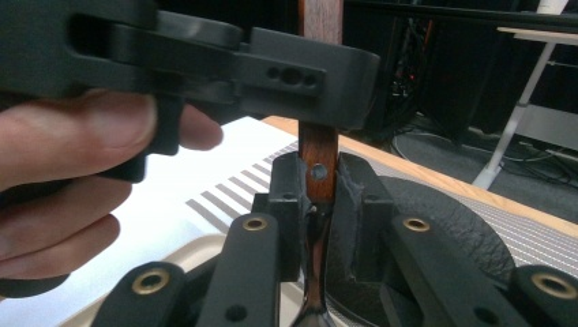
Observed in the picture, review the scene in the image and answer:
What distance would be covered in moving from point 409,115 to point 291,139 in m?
1.735

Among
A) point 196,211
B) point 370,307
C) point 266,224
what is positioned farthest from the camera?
point 196,211

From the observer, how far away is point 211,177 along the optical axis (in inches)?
16.29

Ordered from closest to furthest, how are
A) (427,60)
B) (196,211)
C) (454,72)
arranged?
(196,211), (454,72), (427,60)

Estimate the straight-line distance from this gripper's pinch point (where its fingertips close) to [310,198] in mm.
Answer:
24

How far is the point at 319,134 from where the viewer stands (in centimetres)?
8.6

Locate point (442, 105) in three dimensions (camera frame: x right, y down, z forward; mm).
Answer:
(900, -342, 1714)

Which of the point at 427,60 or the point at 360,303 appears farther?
the point at 427,60

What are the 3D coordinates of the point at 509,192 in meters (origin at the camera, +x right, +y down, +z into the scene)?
(1.076, 0.139, 1.426)

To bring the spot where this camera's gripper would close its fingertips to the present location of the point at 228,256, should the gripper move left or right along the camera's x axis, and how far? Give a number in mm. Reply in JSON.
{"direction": "left", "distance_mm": 21}

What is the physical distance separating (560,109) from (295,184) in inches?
70.62

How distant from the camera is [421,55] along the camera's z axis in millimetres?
1857

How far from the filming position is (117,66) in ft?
0.209

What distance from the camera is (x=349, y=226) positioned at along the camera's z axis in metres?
0.079

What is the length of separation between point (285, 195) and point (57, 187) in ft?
0.272

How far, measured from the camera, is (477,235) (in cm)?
30.7

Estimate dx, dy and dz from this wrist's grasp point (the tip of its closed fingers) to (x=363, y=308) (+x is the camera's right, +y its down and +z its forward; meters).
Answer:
(0.052, 0.108, 0.126)

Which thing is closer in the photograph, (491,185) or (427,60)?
(491,185)

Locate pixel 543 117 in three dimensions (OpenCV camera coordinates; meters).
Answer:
(1.171, -0.213, 1.346)

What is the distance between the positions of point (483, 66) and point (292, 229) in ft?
5.379

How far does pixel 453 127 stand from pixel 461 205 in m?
1.472

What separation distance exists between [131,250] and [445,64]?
1859 millimetres

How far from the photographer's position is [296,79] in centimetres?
7.0

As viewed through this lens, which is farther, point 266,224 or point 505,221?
point 505,221

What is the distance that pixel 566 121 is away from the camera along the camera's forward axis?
1298mm

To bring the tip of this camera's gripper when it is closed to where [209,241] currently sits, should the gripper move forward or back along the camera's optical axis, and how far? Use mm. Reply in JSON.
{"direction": "forward", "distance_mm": 194}

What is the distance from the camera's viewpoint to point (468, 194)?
1.409ft
